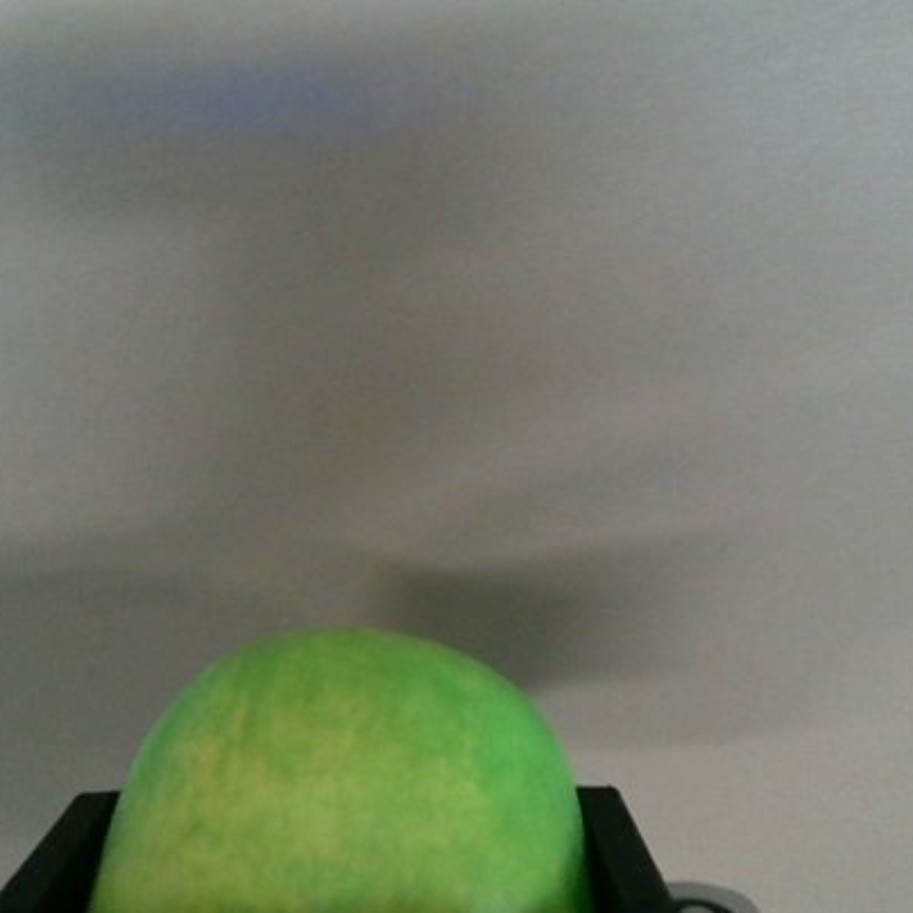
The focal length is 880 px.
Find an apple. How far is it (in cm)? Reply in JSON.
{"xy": [343, 852], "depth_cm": 11.0}
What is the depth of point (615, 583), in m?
0.187
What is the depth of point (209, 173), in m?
0.141
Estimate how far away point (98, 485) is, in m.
0.174
